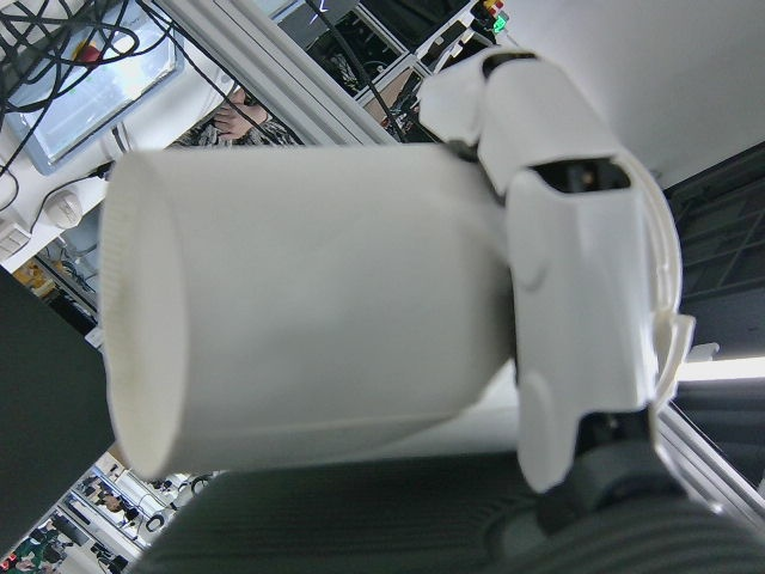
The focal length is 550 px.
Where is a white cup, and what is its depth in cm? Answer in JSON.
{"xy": [306, 301], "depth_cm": 8.7}
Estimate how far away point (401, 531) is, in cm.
8.7
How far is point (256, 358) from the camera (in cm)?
8.6
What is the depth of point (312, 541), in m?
0.086
